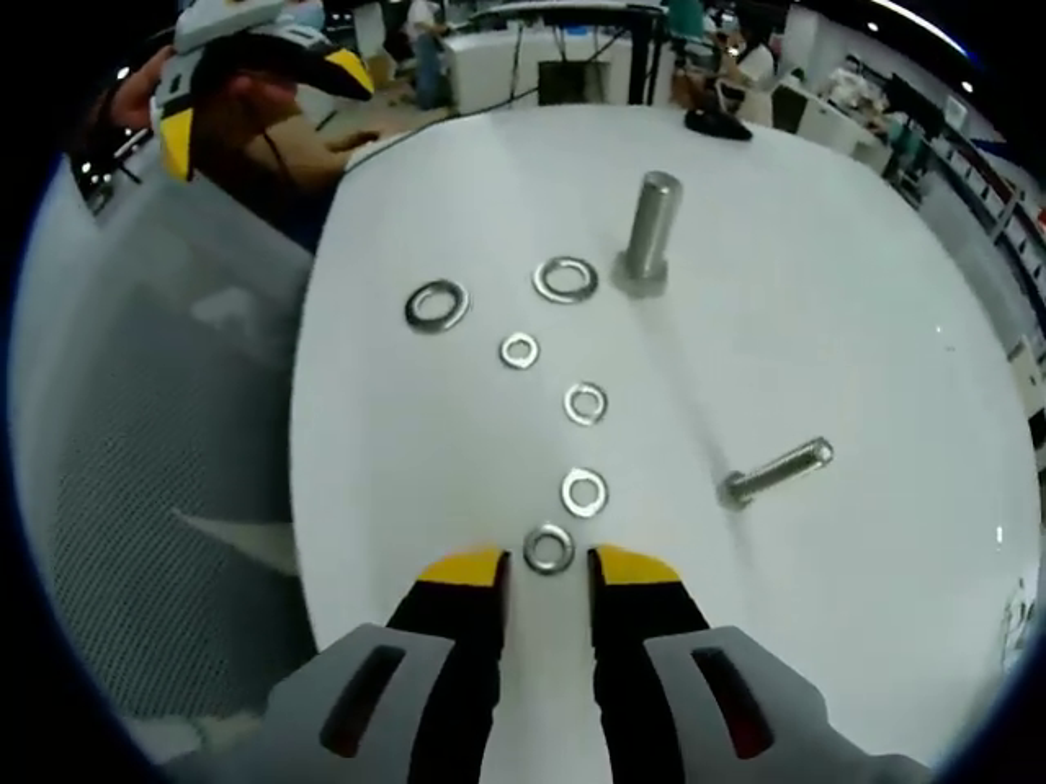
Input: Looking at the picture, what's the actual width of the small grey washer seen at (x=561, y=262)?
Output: Just about 1.4 inches.
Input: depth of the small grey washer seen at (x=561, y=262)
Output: It's about 7.5 inches away.
